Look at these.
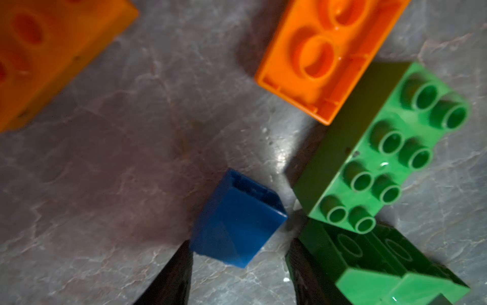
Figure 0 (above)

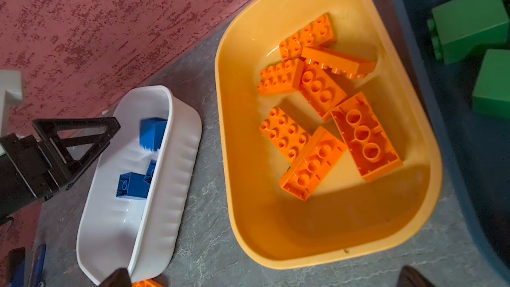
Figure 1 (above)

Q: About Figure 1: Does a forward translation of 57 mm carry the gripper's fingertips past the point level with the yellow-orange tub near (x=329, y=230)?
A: No.
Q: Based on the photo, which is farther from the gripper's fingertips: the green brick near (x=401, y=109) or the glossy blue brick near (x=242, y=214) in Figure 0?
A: The green brick.
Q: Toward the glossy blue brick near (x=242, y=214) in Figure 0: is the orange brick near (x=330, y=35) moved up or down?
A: Down.
